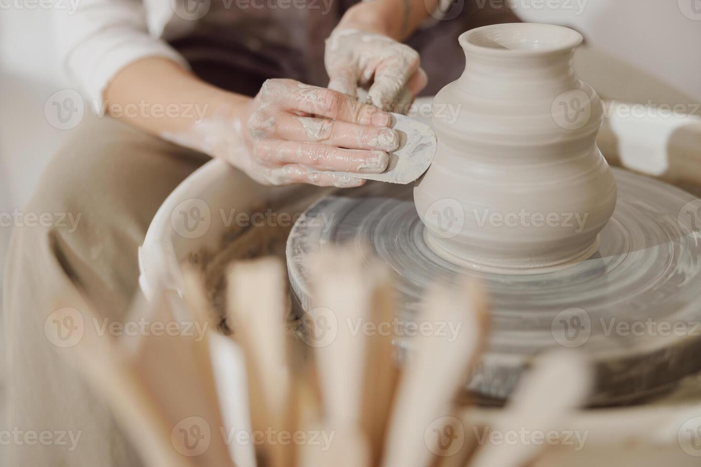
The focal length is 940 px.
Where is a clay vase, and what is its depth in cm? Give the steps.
Pixel: (517, 155)
Endpoints: (508, 271), (525, 23)
Size in pixels = sqrt((525 - 508)^2 + (271 - 23)^2) = 249 px
True size: about 17.5 cm
Depth = focal length * true size / size in pixels = 940 * 17.5 / 249 = 66.1 cm
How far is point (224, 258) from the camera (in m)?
0.802
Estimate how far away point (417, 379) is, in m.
0.502
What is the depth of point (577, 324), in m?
0.627
